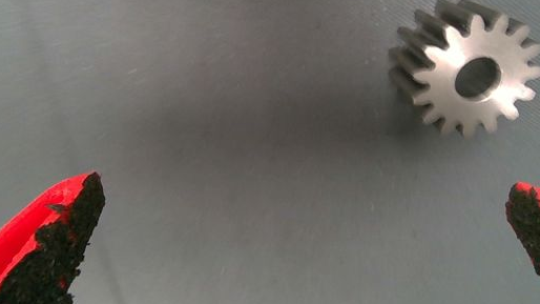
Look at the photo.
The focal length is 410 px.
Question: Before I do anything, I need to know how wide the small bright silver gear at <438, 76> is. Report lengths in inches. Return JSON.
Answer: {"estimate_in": 1.8}

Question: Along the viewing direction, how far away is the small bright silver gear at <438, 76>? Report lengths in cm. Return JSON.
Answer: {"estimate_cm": 13.1}

